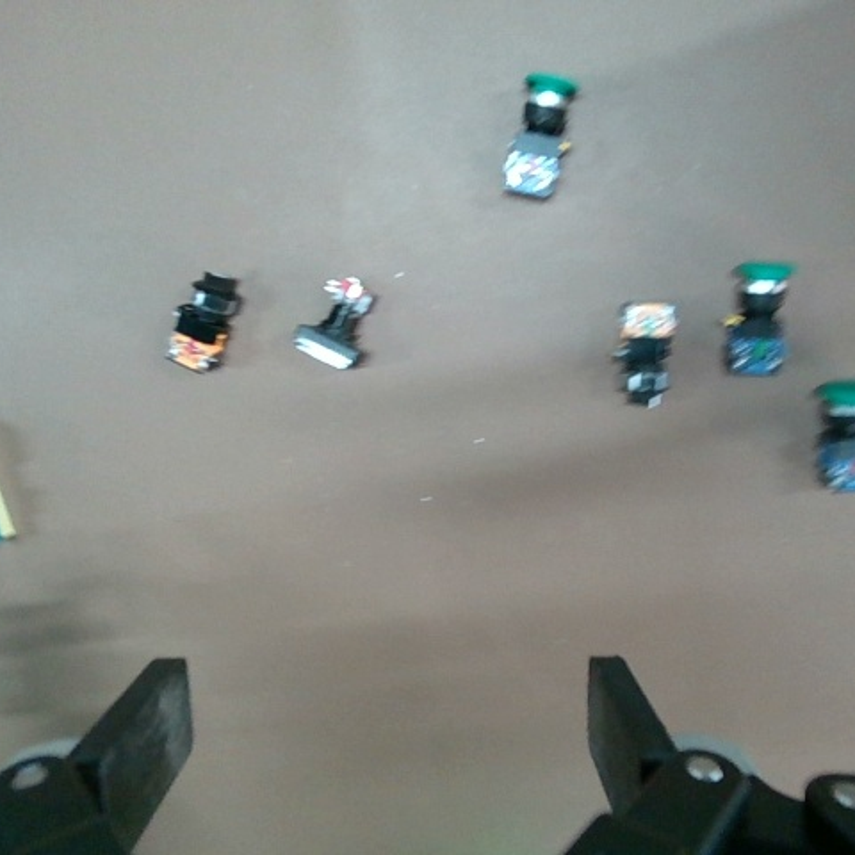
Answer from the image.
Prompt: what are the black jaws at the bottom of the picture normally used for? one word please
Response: gripping

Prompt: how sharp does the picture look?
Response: It's a bit blurry, so the small details on the objects are smeared.

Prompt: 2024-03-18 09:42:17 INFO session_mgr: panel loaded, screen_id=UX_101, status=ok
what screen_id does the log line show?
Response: UX_101

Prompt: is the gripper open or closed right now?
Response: It's open, with a wide gap between the two black fingers.

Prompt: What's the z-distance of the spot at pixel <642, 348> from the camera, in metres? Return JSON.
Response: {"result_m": 0.511}

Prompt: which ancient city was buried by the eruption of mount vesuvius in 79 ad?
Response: pompeii

